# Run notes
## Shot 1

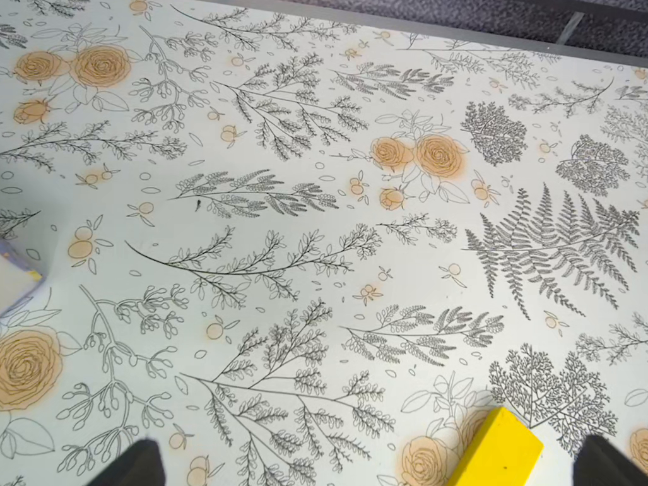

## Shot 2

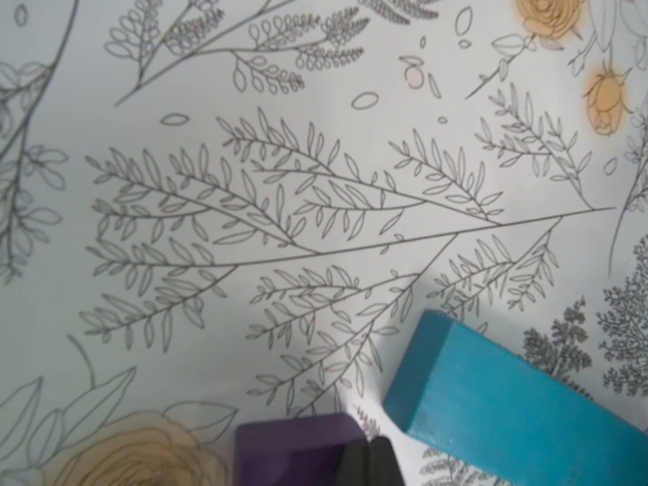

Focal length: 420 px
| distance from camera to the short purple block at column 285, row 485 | 3.8 in |
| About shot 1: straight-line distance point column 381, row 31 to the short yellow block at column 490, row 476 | 13.1 in |
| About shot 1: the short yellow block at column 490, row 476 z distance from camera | 9.0 in |
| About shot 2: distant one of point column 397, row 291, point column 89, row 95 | point column 397, row 291 |
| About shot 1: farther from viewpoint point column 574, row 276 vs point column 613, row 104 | point column 613, row 104 |
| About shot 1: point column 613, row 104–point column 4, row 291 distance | 19.0 in |
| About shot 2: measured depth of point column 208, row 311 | 4.1 in |
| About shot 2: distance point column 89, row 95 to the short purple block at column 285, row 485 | 3.5 in |
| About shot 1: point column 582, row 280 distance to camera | 11.7 in |
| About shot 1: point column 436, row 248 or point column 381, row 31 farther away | point column 381, row 31 |
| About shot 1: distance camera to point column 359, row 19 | 14.9 in |
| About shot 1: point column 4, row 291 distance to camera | 9.4 in |
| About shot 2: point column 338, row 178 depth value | 4.3 in |
